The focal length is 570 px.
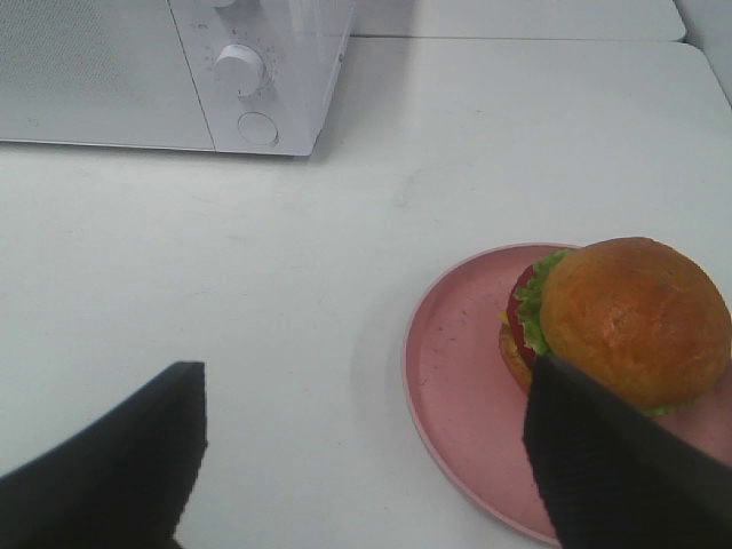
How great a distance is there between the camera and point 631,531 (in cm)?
8.0

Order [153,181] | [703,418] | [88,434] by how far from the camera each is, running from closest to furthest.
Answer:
[88,434]
[703,418]
[153,181]

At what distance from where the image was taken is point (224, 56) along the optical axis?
443 millimetres

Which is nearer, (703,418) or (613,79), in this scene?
(703,418)

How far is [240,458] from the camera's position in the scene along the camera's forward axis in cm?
36.6

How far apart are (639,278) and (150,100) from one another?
1.367ft

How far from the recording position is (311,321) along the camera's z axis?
0.429 meters

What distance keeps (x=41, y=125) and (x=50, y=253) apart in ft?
0.456

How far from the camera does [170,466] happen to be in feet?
0.328

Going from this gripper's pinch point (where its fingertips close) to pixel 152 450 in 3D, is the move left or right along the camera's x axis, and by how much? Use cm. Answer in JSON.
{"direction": "left", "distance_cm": 3.4}

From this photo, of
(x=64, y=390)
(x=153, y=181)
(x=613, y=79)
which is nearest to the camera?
(x=64, y=390)

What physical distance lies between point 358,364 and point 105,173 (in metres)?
0.325

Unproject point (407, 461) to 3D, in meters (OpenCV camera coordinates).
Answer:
(0.026, 0.131, 0.358)

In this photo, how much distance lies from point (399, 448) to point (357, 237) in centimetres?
18.4

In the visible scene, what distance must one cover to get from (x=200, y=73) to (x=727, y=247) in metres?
0.449

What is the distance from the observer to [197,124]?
51.8 cm

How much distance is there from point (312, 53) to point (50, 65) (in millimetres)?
223

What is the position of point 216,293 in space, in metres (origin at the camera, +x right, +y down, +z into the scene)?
(-0.118, 0.033, 0.451)

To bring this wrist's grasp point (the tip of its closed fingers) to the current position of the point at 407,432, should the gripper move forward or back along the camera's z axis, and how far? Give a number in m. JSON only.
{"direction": "forward", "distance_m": 0.249}

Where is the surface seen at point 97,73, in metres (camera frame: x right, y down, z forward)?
(-0.229, -0.152, 0.492)

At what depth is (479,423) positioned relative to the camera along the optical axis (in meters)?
0.364

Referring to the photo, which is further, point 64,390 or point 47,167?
point 47,167

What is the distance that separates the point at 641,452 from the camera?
81 mm

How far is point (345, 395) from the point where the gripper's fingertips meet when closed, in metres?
0.277

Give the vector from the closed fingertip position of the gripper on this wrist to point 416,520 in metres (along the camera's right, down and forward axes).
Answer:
(0.030, 0.126, 0.215)

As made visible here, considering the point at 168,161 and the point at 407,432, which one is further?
the point at 168,161

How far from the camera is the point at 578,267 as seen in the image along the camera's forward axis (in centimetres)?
32.2
